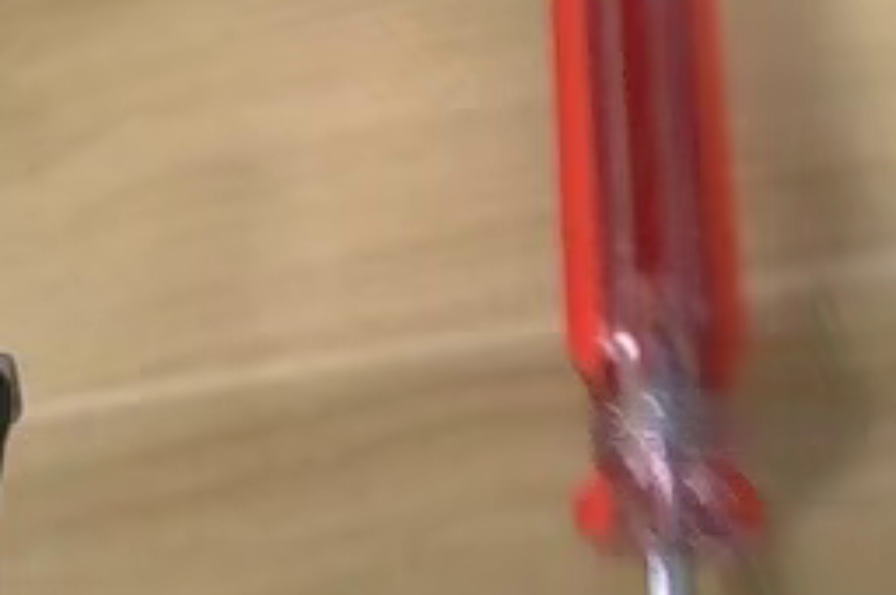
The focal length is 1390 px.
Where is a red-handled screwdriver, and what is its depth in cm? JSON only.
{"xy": [649, 215], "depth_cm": 17.4}
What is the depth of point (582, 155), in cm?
18.1
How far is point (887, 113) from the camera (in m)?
0.193
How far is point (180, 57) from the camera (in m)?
0.219
